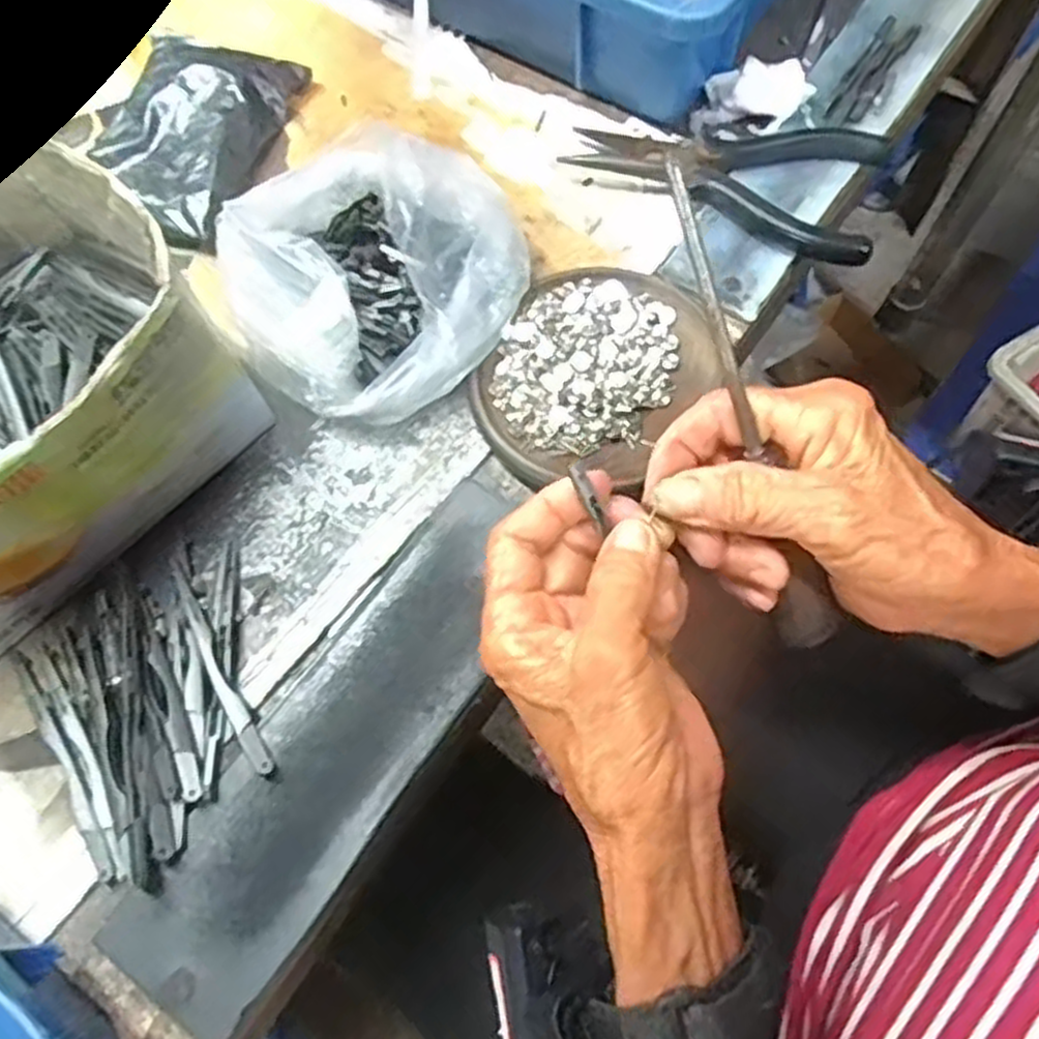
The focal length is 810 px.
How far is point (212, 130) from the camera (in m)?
0.416
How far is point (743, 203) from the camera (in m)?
0.395
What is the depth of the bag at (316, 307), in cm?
36.1
